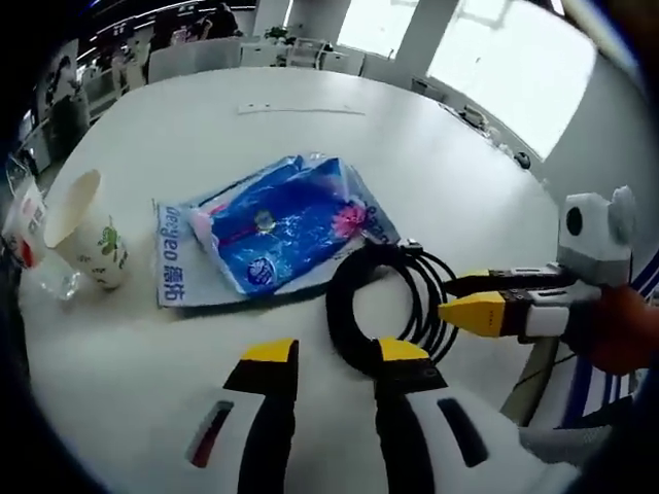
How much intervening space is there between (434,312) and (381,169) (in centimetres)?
22.1

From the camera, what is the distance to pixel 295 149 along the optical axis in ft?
0.913

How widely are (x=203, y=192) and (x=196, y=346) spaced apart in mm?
153

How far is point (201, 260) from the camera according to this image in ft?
0.468

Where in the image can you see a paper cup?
(82, 228)

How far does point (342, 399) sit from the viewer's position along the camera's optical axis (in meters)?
0.122

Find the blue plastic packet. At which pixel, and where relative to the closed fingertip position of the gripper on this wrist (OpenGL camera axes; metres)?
(273, 228), offset (-0.046, 0.063, -0.041)

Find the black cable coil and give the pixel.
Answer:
(389,309)

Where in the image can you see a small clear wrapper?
(36, 270)

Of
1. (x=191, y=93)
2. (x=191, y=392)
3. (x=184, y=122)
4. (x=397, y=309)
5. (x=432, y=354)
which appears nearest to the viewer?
(x=191, y=392)

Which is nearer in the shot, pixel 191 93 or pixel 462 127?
pixel 191 93

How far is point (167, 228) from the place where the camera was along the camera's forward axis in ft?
0.451

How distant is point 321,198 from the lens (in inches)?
7.62

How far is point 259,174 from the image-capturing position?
0.197 m

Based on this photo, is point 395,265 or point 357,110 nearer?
point 395,265

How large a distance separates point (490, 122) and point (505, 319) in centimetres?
258.3

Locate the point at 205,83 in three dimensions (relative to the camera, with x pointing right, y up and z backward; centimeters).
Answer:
(-38.9, 48.2, -42.4)

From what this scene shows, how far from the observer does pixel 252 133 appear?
0.927 ft

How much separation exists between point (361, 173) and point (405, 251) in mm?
145

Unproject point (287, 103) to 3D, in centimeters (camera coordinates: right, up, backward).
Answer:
(-10.4, 30.6, -38.8)

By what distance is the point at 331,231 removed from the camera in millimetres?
185

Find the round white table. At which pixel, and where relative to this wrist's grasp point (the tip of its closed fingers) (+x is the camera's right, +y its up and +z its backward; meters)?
(257,144), offset (-0.106, 0.191, -0.142)
